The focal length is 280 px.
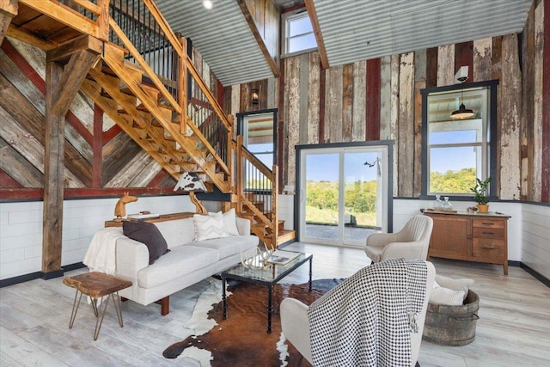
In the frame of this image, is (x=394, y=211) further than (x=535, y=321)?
Yes

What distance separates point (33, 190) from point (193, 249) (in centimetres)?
246

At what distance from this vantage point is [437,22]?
4.79m

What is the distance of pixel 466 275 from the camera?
4.11 meters

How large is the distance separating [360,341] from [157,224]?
9.62 feet

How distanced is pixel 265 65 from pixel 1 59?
4.41 m

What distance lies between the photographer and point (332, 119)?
5.88m

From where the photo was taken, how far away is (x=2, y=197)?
11.5 ft

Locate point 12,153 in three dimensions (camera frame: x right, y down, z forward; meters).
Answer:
(-3.40, -0.39, 3.62)

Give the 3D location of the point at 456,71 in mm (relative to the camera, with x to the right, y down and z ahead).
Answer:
(3251, -1998, 4992)

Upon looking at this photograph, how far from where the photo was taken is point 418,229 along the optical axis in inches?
138

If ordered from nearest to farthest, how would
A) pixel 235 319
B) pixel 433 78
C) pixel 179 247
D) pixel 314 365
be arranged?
1. pixel 314 365
2. pixel 235 319
3. pixel 179 247
4. pixel 433 78

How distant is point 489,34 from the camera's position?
188 inches

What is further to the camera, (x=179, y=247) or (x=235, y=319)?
(x=179, y=247)

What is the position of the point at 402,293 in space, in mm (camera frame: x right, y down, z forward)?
(602, 519, 1317)

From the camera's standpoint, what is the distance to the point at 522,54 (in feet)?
15.0

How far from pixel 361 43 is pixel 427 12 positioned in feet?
3.76

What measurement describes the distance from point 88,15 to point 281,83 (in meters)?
3.74

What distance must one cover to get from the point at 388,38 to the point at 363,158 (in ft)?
7.46

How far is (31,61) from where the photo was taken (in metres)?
3.74

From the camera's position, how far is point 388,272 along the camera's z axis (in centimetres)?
133

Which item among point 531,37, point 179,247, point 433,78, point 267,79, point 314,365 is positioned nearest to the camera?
point 314,365

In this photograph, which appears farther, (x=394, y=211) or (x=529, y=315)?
(x=394, y=211)
